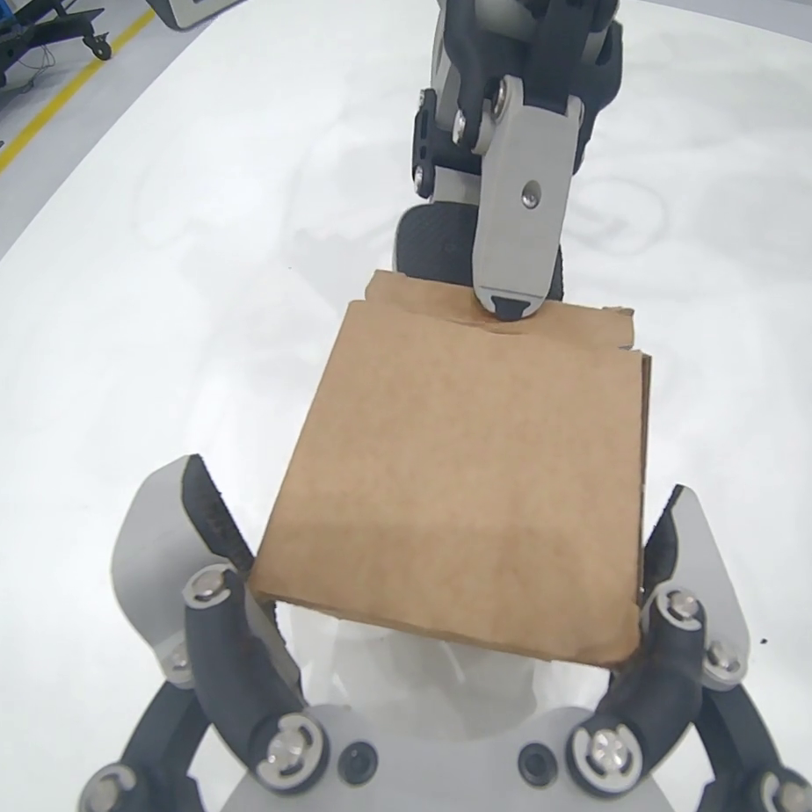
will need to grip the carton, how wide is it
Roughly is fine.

Probably around 85 millimetres.

